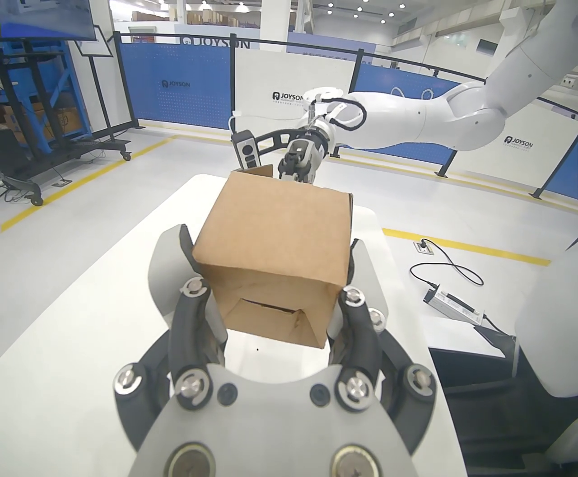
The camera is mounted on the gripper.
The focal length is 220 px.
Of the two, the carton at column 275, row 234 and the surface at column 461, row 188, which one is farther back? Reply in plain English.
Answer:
Comparing the surface at column 461, row 188 and the carton at column 275, row 234, the more distant object is the surface at column 461, row 188.
